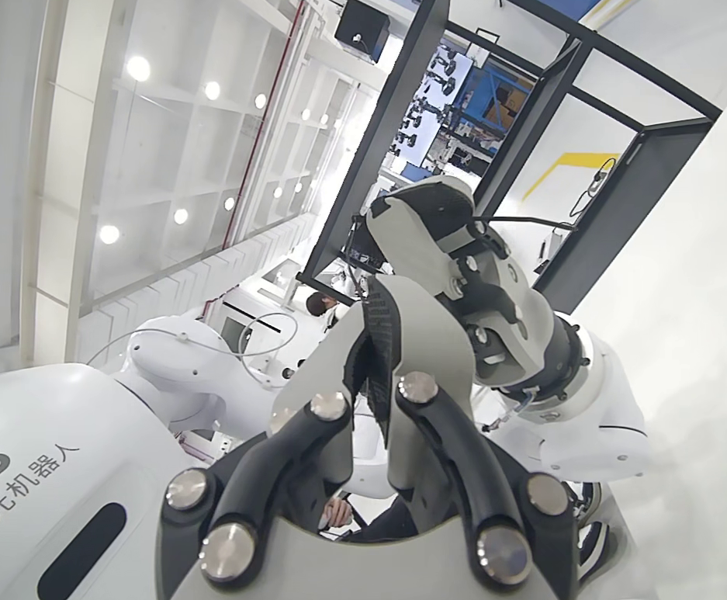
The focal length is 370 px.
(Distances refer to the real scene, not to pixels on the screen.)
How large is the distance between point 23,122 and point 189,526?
3482mm

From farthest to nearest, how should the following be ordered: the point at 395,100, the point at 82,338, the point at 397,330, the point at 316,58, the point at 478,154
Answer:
the point at 316,58 → the point at 478,154 → the point at 82,338 → the point at 395,100 → the point at 397,330

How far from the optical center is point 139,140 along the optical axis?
3081mm

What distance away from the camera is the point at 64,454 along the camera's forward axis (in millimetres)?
263

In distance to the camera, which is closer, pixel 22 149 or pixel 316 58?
pixel 22 149

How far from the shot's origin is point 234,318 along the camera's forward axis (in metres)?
4.459

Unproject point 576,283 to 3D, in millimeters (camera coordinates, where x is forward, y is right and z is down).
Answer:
(966, 571, -37)

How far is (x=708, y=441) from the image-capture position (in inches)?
11.30

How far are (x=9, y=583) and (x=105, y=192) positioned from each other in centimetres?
352.8

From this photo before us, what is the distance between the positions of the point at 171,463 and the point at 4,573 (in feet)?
0.394

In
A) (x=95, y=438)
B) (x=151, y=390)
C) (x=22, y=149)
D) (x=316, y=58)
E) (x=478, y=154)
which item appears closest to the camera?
(x=95, y=438)

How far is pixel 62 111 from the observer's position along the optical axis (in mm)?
2378

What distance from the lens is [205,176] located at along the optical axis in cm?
407.8

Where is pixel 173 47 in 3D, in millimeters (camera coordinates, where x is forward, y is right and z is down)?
(2974, -1595, -2083)

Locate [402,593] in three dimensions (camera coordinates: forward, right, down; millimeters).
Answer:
(58, 6, 44)

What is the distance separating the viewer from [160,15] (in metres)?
2.722

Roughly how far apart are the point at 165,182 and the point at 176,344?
12.444 feet

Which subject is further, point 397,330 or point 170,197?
point 170,197

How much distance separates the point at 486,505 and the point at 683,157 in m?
1.054

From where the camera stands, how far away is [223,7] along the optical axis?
3211 mm

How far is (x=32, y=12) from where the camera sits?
2159mm

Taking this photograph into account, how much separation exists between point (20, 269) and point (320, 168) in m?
3.590

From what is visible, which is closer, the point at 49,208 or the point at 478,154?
the point at 49,208
